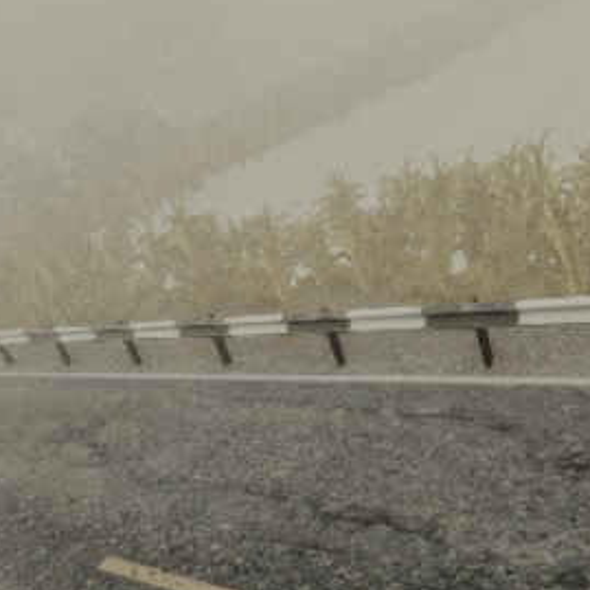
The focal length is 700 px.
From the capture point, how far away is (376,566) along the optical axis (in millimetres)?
5886

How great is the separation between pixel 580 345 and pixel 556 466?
2427mm

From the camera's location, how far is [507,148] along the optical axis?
63.1ft

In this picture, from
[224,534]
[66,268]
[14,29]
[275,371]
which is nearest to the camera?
[224,534]

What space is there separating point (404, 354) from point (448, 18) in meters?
25.1

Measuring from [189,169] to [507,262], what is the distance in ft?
52.9

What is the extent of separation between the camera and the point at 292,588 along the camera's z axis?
19.4 feet

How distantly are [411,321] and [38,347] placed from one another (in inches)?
367

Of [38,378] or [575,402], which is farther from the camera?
[38,378]

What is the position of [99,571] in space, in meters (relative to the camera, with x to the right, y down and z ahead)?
(-1.99, 2.81, 6.81)

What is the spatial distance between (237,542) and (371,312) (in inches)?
132

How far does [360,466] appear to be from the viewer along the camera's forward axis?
23.7 ft

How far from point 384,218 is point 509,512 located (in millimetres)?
7714

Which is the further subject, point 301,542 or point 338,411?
point 338,411

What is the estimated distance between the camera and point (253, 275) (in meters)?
13.6

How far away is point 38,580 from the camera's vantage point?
274 inches

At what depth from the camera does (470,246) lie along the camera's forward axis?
12119 millimetres

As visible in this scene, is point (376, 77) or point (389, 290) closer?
point (389, 290)

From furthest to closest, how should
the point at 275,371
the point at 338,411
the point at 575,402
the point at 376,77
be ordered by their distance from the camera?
the point at 376,77
the point at 275,371
the point at 338,411
the point at 575,402

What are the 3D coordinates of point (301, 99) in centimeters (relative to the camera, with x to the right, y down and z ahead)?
(8, -760, 2813)

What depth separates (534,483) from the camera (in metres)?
6.32

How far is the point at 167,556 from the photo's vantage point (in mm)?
6732
